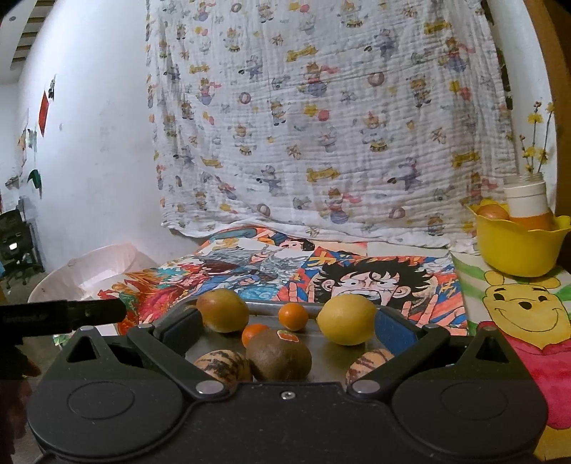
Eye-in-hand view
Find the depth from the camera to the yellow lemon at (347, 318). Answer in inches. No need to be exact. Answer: 10
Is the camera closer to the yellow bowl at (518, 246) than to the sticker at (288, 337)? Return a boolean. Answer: False
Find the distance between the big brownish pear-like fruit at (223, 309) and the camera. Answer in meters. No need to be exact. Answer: 0.30
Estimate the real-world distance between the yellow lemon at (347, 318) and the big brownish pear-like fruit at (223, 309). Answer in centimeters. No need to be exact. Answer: 14
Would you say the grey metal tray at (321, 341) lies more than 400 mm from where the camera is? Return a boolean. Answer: False
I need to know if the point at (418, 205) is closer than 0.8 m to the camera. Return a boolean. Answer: True
